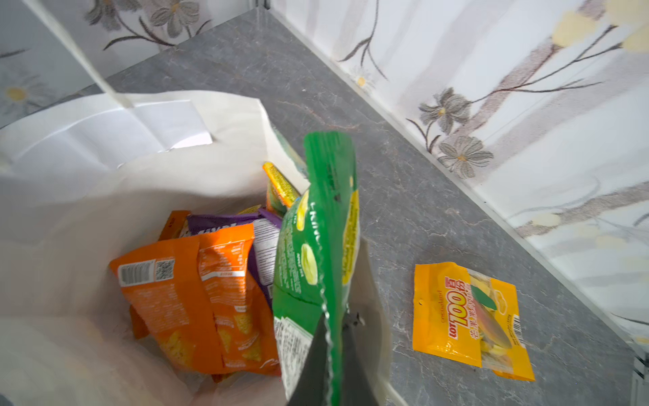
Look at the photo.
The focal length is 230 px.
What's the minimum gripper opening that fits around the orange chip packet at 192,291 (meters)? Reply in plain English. The orange chip packet at 192,291 is roughly 0.111 m across.
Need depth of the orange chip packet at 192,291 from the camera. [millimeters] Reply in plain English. The orange chip packet at 192,291 appears at a camera distance of 199 mm.
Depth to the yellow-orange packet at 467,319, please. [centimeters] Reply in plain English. Looking through the camera, the yellow-orange packet at 467,319 is about 33.2 cm away.
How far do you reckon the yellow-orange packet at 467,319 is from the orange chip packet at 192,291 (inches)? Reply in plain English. Taking depth into account, the yellow-orange packet at 467,319 and the orange chip packet at 192,291 are 14.0 in apart.
